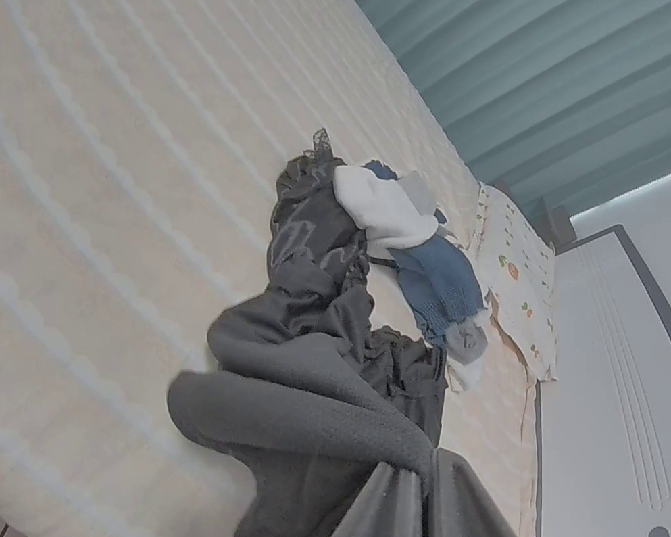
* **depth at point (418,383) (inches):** 18.7
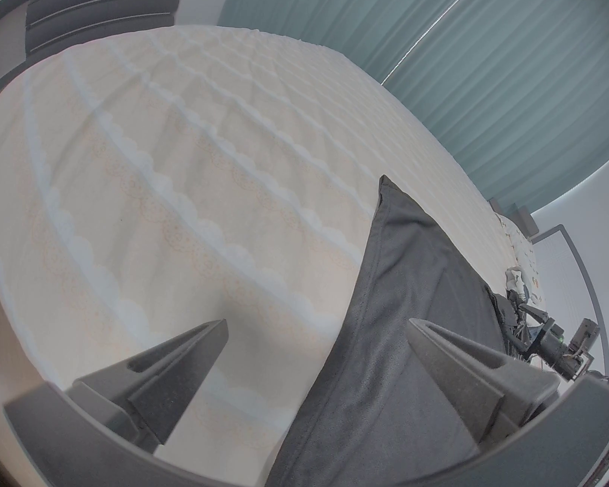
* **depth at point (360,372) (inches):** 5.4
